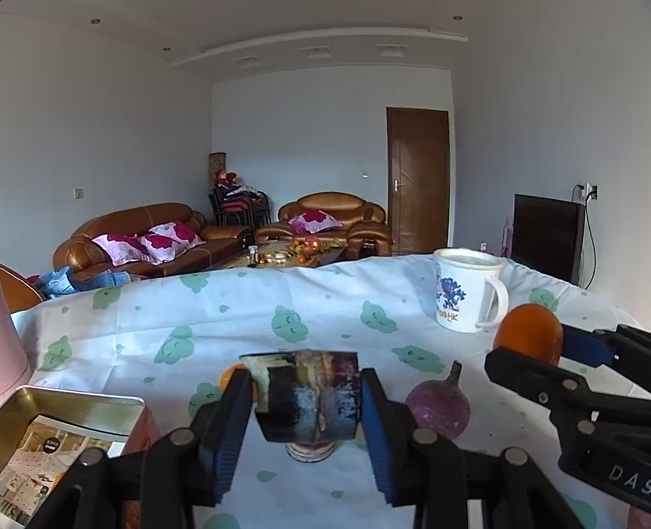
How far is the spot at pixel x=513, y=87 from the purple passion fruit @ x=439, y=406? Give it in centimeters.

288 cm.

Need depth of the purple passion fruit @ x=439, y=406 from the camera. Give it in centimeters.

19 cm.

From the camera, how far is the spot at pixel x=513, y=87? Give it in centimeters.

201 cm.

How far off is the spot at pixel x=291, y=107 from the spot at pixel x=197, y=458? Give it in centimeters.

473 cm.

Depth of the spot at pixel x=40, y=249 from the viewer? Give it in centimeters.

174 cm.

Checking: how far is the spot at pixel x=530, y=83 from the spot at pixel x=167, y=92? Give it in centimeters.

391 cm.

